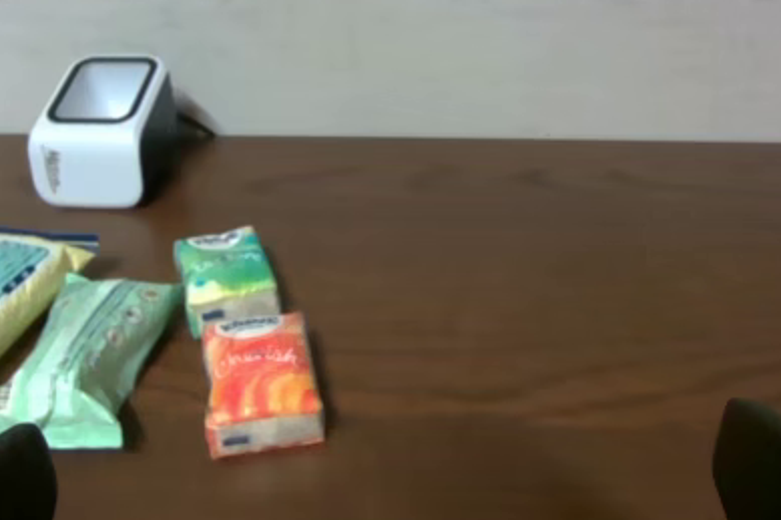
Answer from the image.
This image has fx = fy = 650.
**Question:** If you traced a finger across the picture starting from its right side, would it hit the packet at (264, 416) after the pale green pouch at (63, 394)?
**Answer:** no

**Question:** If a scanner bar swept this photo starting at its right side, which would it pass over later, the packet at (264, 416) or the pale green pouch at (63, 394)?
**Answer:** the pale green pouch

